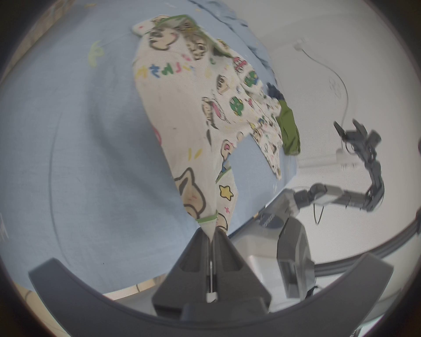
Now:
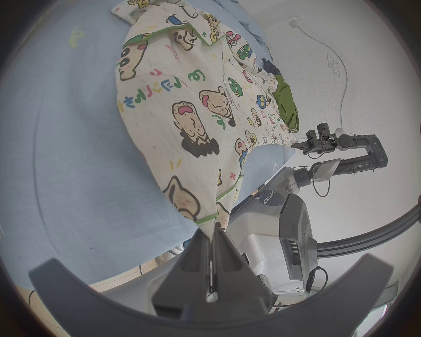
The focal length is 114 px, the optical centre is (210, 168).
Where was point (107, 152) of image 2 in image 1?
[126, 177]
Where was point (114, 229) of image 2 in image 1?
[127, 247]
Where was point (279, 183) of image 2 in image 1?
[279, 205]
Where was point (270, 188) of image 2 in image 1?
[271, 211]
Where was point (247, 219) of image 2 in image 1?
[247, 241]
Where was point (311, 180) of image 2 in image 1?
[312, 201]
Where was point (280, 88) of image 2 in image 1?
[283, 113]
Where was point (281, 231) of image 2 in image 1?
[279, 252]
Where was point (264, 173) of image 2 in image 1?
[265, 196]
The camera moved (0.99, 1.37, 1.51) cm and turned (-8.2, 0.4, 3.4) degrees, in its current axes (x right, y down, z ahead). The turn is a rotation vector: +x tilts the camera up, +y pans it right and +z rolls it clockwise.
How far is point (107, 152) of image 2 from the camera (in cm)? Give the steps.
Same point in image 1: (126, 177)
Lens distortion: too large to triangulate
Depth by eye ≈ 7.7 cm
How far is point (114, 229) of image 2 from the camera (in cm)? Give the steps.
Same point in image 1: (127, 247)
Lens distortion: too large to triangulate
Depth by eye ≈ 7.7 cm
